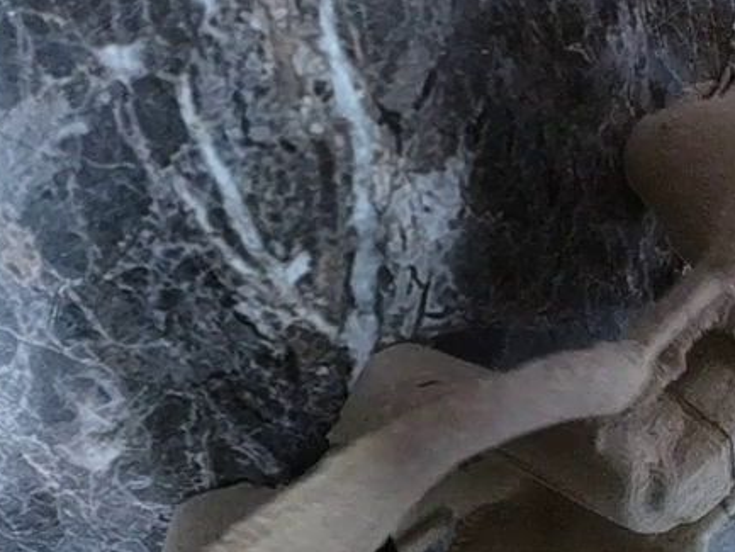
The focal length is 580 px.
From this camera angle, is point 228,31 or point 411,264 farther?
point 411,264

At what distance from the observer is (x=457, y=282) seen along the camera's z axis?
0.327ft

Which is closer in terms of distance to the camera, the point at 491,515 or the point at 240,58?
the point at 240,58

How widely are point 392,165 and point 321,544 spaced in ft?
0.178

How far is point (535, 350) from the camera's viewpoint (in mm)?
114

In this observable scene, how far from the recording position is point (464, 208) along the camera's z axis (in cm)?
9.4

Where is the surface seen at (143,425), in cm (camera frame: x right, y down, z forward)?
(-3.7, 2.5, 8.9)

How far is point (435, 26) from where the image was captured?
0.262ft

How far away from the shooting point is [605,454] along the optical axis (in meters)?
0.084

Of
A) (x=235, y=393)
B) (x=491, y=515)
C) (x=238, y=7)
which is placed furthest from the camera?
(x=491, y=515)

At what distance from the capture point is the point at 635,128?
0.100 metres

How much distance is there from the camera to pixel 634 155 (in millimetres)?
100

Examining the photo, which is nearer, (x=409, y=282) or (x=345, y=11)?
(x=345, y=11)

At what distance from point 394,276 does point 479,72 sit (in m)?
0.035

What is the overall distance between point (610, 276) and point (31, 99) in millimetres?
109

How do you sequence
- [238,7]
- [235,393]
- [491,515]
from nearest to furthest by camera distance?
[238,7] < [235,393] < [491,515]

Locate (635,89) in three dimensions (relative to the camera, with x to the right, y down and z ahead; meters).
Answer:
(0.051, -0.034, 0.098)

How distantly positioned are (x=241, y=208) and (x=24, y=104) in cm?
3.4

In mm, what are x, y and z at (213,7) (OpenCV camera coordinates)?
(-20, -35, 68)

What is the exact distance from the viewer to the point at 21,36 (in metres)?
0.060

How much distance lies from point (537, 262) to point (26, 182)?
0.086 meters

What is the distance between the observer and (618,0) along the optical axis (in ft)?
0.291

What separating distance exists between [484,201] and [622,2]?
45 mm
